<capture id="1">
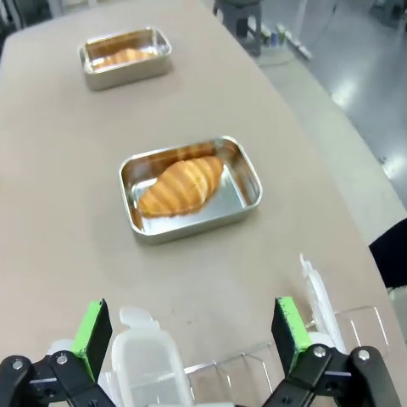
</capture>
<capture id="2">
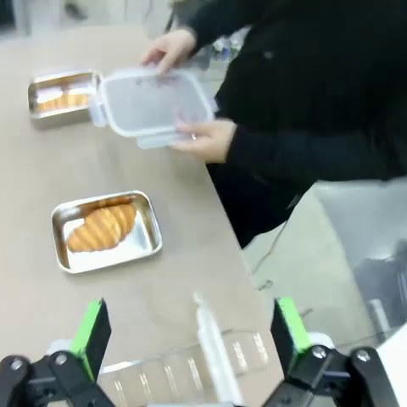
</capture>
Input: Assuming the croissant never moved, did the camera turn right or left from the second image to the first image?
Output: Left.
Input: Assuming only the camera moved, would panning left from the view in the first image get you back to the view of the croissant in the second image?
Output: No.
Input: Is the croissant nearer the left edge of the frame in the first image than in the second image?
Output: No.
